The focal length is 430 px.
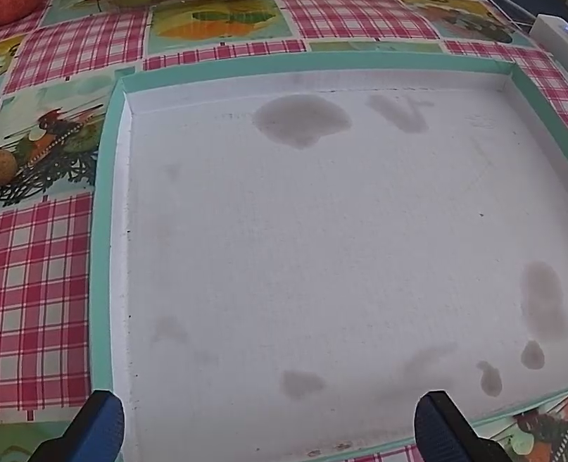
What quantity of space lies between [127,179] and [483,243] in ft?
0.674

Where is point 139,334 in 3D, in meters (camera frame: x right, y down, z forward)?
(-0.067, 0.047, 0.187)

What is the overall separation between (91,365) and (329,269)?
119mm

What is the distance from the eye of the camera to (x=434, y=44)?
331 millimetres

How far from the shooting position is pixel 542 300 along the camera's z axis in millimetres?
206

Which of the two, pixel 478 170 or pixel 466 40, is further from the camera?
pixel 466 40

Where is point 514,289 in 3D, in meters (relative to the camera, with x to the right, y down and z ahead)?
(0.125, 0.028, 0.209)

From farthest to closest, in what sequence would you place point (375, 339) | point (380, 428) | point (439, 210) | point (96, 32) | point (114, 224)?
point (96, 32) > point (439, 210) > point (114, 224) > point (375, 339) > point (380, 428)

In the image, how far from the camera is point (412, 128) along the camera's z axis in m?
0.273

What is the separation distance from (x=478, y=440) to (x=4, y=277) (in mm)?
235

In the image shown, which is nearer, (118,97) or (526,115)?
(118,97)

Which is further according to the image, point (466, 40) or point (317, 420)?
point (466, 40)

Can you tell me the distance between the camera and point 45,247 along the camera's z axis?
215 millimetres

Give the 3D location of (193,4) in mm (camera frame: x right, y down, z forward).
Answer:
(-82, -216, 363)

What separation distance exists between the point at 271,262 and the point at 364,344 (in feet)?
0.197

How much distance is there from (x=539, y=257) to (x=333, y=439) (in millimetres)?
159

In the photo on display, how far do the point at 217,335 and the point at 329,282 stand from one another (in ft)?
0.193

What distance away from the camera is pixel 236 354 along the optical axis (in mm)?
185

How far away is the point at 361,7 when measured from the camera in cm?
36.4

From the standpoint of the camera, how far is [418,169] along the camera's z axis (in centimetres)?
25.2

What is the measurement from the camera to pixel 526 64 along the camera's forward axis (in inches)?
13.09

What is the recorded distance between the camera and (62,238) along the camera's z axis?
0.718 ft

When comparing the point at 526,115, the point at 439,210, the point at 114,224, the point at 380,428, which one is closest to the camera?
the point at 380,428
